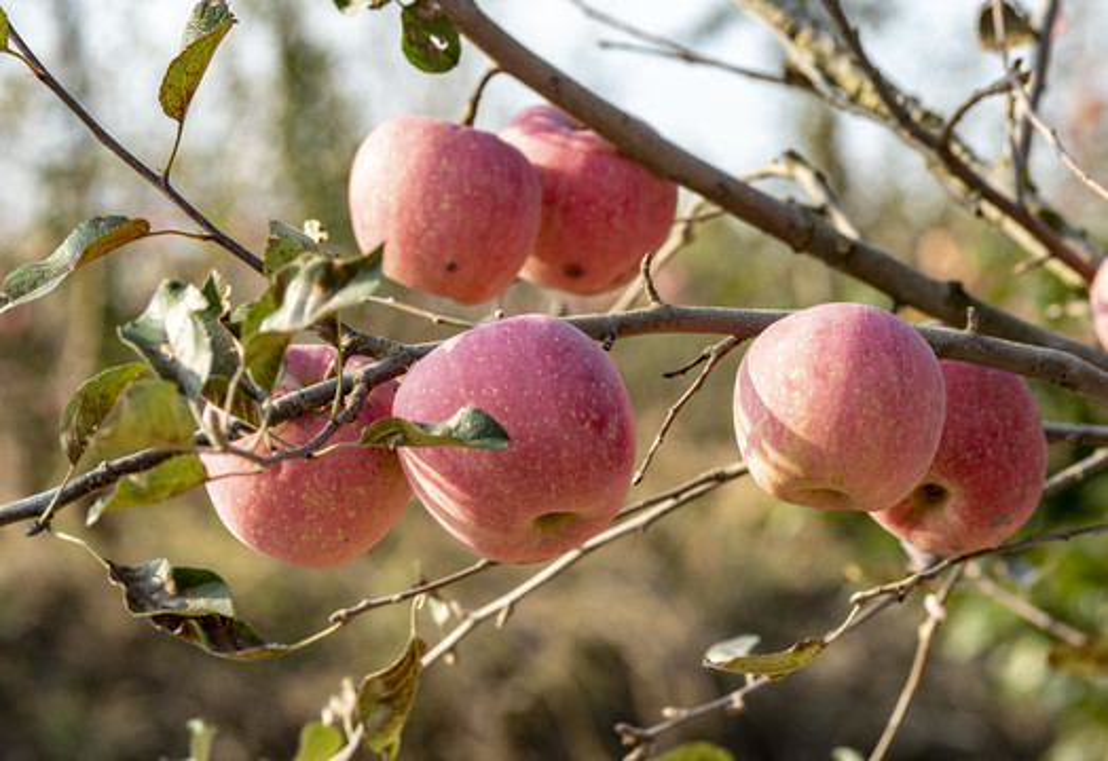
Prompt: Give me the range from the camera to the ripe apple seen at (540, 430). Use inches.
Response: Approx. 20.5 inches.

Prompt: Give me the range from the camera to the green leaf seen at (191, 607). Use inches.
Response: Approx. 20.5 inches.

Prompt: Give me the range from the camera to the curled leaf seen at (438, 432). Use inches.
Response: Approx. 18.4 inches.

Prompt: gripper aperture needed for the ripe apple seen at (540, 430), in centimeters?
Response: Approx. 7.6 centimeters.

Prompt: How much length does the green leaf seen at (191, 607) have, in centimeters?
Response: Approx. 8.5 centimeters.

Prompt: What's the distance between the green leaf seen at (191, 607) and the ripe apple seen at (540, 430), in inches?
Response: Approx. 4.8 inches.

